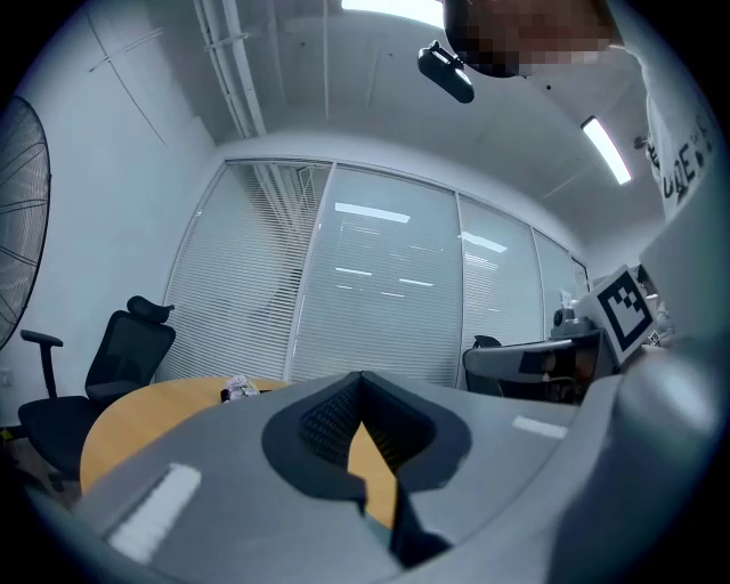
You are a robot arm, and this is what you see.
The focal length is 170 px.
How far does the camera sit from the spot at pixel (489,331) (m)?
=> Approximately 1.109 m.
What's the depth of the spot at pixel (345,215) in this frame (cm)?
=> Estimated at 119.1 cm.
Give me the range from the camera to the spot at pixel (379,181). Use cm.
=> It's about 130.8 cm away.
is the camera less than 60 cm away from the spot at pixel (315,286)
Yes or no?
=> no
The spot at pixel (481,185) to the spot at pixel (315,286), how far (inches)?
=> It comes to 79.3 in.
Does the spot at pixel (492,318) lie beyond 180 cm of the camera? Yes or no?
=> no
